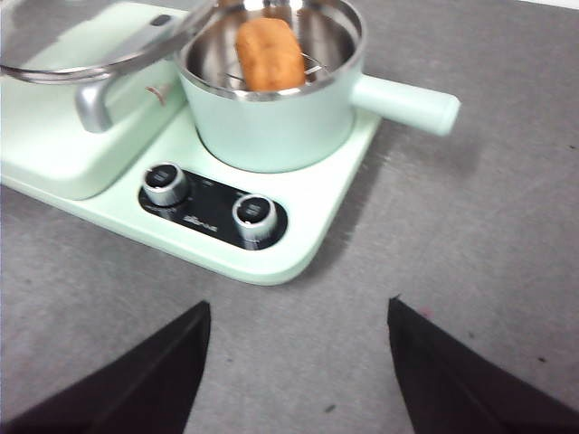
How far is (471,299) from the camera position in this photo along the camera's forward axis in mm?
345

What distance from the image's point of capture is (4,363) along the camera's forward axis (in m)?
0.326

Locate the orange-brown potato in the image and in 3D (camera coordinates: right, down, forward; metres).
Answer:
(269,53), at (-0.022, -0.128, 0.324)

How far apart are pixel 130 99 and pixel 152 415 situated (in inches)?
13.17

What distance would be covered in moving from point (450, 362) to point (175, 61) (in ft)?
0.990

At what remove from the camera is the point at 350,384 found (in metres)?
0.310

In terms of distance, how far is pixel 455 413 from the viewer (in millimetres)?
80

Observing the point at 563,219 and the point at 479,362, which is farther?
the point at 563,219

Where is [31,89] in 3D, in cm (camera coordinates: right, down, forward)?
(-25.1, -12.0, 38.7)

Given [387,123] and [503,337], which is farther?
[387,123]

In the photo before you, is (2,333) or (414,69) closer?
(2,333)

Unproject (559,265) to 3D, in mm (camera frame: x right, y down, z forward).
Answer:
(231, 44, 360)

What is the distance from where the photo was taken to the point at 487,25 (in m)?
0.576

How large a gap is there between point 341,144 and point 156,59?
17.1 cm

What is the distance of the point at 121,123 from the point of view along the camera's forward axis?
353 mm

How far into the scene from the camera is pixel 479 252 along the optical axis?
0.370 meters

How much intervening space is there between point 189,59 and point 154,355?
0.301 meters

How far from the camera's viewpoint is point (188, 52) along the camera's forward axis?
0.339m
